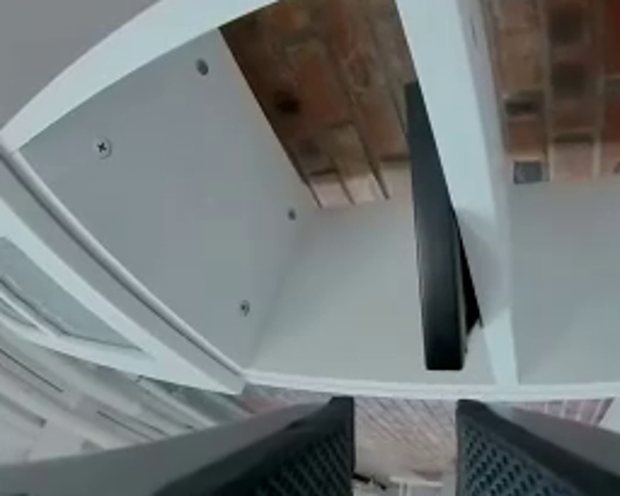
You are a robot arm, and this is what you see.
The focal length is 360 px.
Q: Verify: point x=64, y=180 has smaller depth from the camera than point x=224, y=410. Answer yes or no.
A: yes
Q: Depth estimate for point x=563, y=281, please. In cm, please.
A: 25
Q: Which is nearest the camera out of point x=393, y=489 and point x=197, y=325?
A: point x=197, y=325
Q: depth of point x=388, y=344
In cm, please.
A: 29
Q: Camera distance of point x=398, y=487? In cm, please.
A: 309
Q: Judging from the image, how far is point x=398, y=487 from point x=393, y=489? In cm, please.
A: 5
